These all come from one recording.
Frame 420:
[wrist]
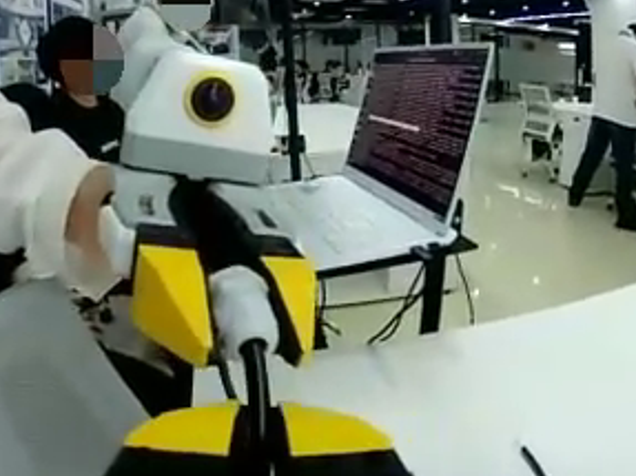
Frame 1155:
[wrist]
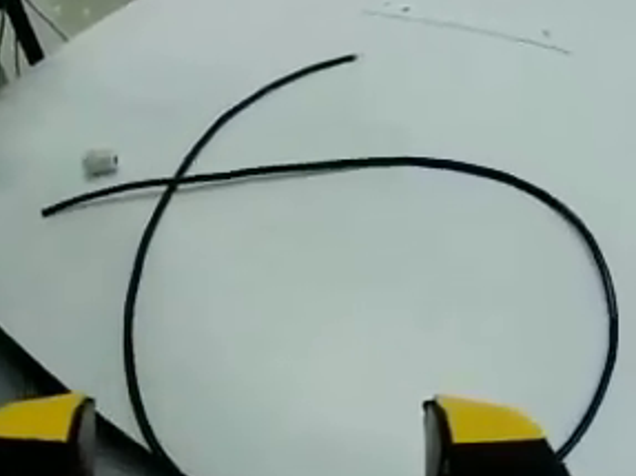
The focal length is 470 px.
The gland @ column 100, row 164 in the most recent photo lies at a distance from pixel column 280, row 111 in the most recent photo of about 0.6 ft.
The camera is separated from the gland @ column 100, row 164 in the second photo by 1.3 ft.
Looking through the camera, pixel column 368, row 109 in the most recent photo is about 1.4 ft away.
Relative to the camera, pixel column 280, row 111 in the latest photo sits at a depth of 1.5 ft.
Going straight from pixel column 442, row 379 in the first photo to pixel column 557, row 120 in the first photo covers 13.8 ft.
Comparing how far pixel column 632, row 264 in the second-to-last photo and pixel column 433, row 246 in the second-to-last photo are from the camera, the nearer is pixel column 433, row 246 in the second-to-last photo.
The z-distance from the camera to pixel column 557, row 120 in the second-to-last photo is 12.9 ft.
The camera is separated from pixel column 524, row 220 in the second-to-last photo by 10.8 ft.
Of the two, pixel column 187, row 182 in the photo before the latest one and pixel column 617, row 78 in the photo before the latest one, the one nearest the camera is pixel column 187, row 182 in the photo before the latest one.
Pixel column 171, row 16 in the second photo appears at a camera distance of 2.2 ft.
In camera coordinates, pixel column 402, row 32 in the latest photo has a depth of 1.8 ft.
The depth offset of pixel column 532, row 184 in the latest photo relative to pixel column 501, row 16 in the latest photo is -0.7 ft.
